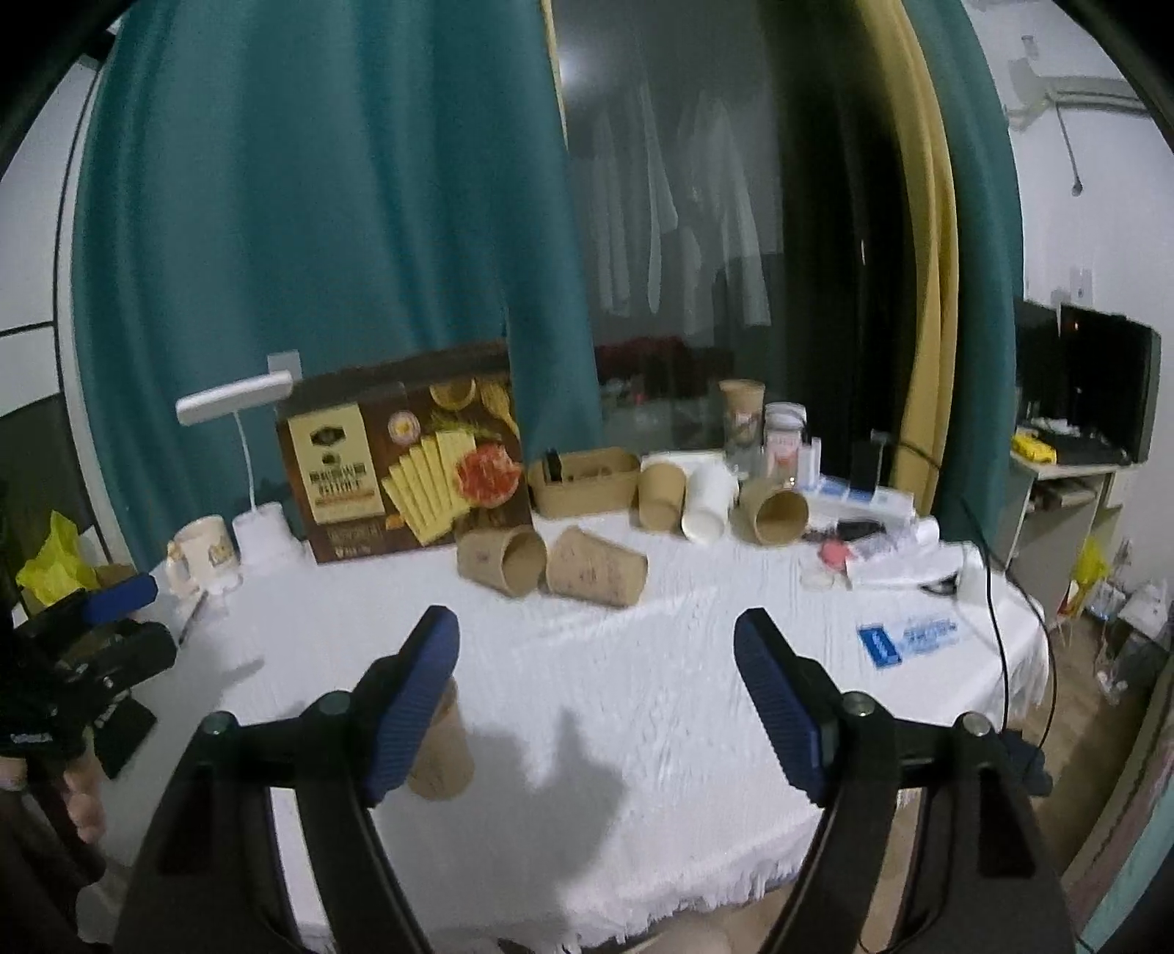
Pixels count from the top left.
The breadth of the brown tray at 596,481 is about 15 centimeters.
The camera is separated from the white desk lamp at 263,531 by 55 centimeters.
